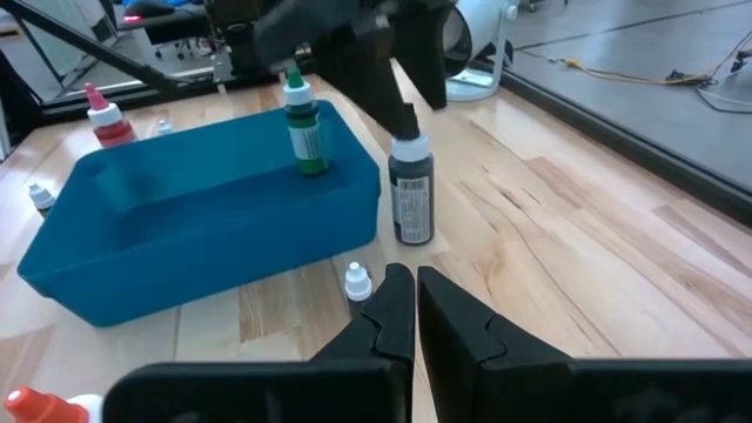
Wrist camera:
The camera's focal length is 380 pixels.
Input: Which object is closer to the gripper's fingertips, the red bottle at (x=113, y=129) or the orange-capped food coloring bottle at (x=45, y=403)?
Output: The orange-capped food coloring bottle.
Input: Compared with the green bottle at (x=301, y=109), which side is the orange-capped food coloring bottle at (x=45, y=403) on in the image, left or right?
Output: Left.
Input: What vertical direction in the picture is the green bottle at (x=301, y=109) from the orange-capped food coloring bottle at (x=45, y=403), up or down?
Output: Up.
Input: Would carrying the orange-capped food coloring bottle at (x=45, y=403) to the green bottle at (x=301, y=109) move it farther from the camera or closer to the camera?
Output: Farther.
